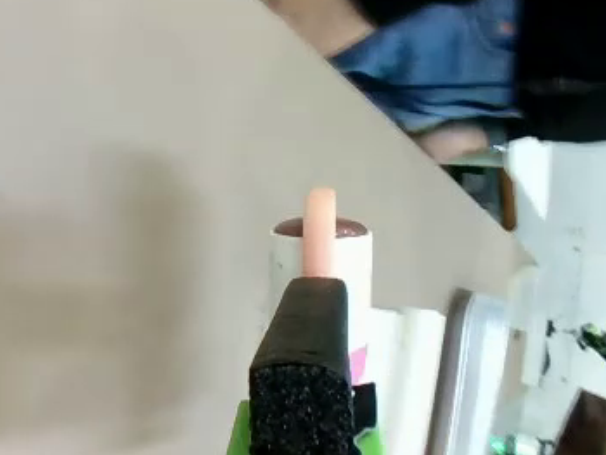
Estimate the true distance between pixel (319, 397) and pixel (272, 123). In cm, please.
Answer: 27.4 cm.
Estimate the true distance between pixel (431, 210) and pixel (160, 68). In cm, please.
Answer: 43.5 cm.
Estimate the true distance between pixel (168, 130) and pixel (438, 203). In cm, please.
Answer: 44.8 cm.
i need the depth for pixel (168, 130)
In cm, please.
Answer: 28.7 cm.
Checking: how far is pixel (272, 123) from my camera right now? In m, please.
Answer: 0.368 m.
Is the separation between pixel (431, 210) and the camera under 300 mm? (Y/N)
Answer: N.
